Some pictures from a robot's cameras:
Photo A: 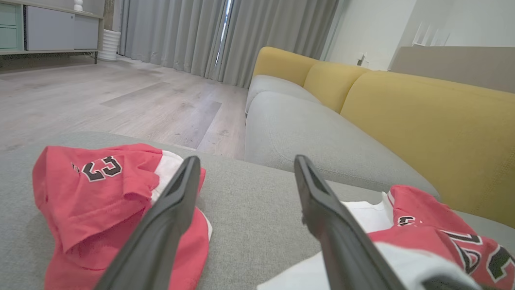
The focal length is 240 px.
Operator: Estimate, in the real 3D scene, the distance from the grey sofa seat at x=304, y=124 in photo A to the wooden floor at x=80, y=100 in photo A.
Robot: 1.43 m
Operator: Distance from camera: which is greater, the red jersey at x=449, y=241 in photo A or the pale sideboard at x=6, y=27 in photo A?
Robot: the pale sideboard
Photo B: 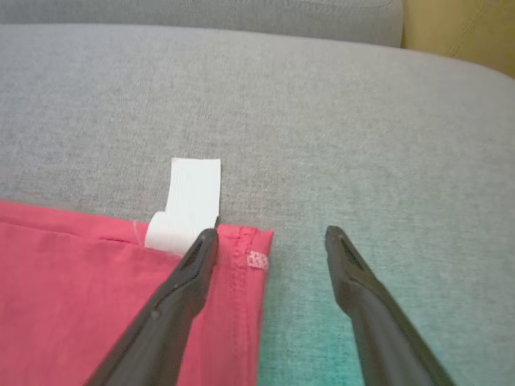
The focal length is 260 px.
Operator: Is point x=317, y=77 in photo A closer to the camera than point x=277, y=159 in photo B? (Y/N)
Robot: N
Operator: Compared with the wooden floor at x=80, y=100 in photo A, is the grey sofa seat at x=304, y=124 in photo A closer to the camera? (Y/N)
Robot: Y
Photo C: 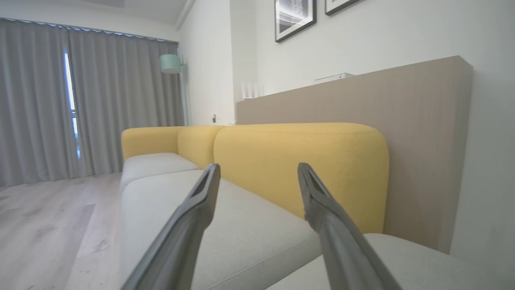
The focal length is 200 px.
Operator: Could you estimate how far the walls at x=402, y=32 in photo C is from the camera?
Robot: 0.91 m
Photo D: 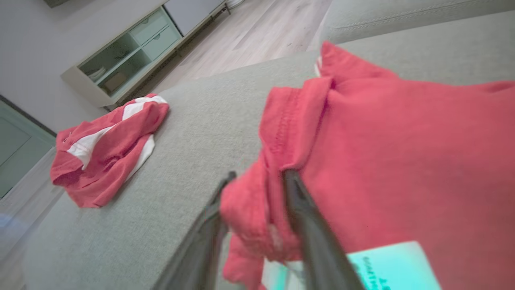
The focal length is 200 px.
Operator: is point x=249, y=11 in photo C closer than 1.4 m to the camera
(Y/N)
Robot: N
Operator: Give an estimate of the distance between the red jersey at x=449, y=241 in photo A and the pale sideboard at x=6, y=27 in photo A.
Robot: 2.34 m
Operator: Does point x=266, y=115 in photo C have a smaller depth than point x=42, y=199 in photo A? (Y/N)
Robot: N
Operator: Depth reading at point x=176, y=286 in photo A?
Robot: 0.18 m
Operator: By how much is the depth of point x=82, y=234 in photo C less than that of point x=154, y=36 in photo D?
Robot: 0.57 m
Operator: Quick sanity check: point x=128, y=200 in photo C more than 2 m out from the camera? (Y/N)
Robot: N
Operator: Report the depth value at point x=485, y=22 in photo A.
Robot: 1.40 m
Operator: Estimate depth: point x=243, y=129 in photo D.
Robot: 0.22 m
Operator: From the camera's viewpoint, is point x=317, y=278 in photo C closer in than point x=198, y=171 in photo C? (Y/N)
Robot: Y
